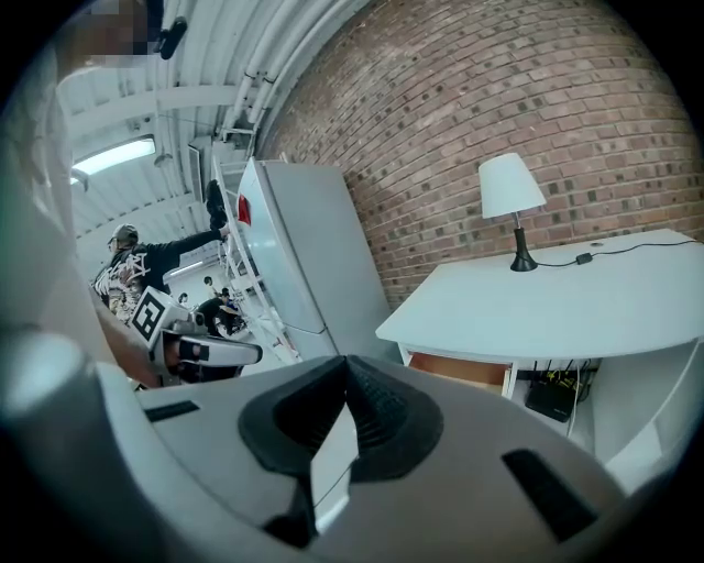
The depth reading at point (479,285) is 46.9 cm.
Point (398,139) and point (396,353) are 135.9 cm apart.
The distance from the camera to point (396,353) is 113.3 cm.
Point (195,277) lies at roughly 455.4 cm from the camera.
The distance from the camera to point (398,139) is 70.8 cm.
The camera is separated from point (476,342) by 27.1 cm.
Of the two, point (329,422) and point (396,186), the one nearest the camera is point (329,422).
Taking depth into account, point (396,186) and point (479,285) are 66.3 cm apart.
